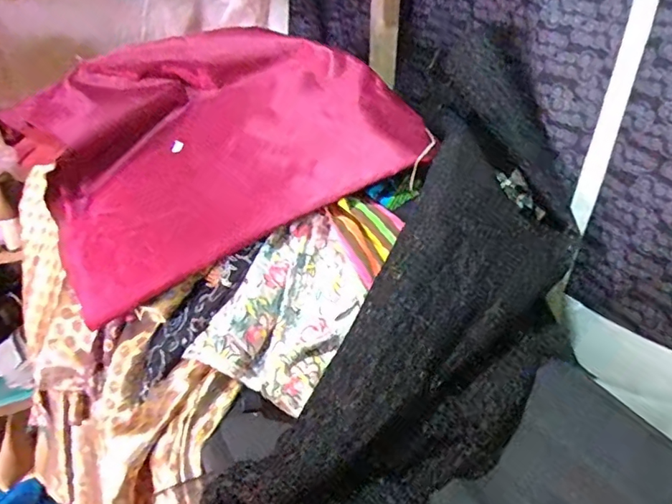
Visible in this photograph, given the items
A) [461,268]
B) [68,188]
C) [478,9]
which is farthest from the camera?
[478,9]

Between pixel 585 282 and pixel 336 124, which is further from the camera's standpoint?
pixel 585 282

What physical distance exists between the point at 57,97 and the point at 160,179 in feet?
0.591

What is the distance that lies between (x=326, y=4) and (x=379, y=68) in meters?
0.334

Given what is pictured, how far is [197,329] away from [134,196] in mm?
217

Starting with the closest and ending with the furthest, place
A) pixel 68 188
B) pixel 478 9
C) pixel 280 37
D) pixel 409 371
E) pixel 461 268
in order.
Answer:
pixel 409 371 < pixel 461 268 < pixel 68 188 < pixel 280 37 < pixel 478 9

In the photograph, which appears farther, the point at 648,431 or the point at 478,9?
the point at 478,9

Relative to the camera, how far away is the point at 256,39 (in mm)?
822

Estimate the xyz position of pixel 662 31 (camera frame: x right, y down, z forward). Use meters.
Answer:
(0.399, -0.270, 0.658)

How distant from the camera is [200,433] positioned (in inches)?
23.05

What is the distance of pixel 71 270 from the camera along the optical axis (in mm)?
664

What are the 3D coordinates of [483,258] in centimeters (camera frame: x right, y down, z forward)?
(16.7, 0.8, 60.0)

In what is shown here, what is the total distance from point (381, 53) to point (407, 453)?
85.4 cm

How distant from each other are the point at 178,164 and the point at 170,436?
361 mm

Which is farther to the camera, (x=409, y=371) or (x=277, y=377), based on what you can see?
(x=277, y=377)

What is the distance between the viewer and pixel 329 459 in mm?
456

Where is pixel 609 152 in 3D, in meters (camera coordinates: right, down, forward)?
(0.389, -0.142, 0.758)

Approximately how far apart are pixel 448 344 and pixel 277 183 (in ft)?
0.926

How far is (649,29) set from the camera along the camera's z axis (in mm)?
671

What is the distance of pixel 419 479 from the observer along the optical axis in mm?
519

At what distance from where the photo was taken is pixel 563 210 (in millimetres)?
797

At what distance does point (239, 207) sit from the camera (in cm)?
64.3

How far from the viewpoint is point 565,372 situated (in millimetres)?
670
